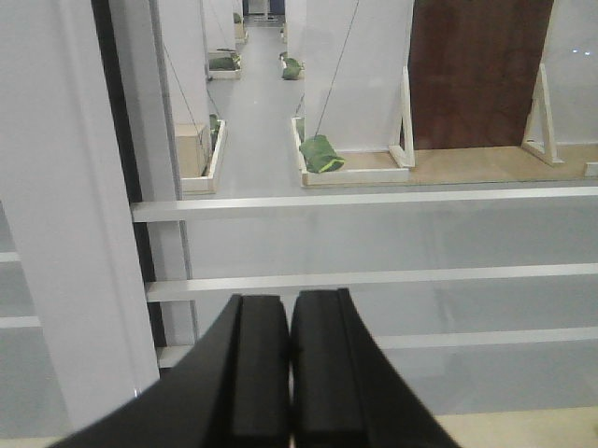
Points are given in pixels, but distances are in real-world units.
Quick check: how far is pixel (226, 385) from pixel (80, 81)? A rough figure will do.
0.25 m
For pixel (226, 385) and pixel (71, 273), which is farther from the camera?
pixel (71, 273)
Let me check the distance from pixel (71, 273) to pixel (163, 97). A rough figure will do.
0.14 m
